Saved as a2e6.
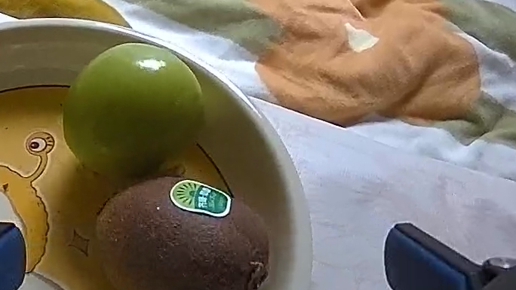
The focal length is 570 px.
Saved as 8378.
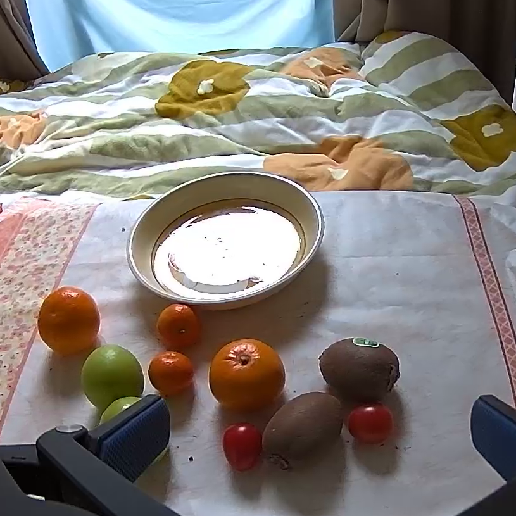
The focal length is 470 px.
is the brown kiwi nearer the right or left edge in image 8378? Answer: right
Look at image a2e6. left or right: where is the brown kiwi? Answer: left
